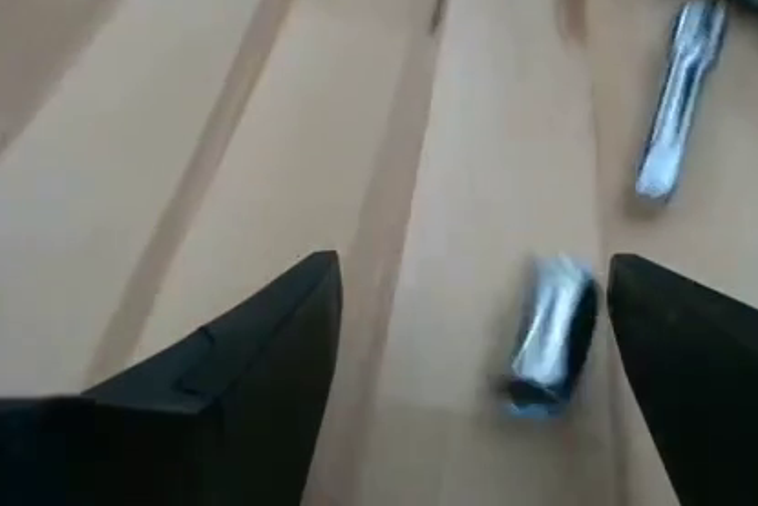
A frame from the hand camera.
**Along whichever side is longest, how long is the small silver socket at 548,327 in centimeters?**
3.0 cm

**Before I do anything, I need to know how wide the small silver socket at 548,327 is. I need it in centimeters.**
1.3 cm

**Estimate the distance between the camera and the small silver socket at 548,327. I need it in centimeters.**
10.8 cm

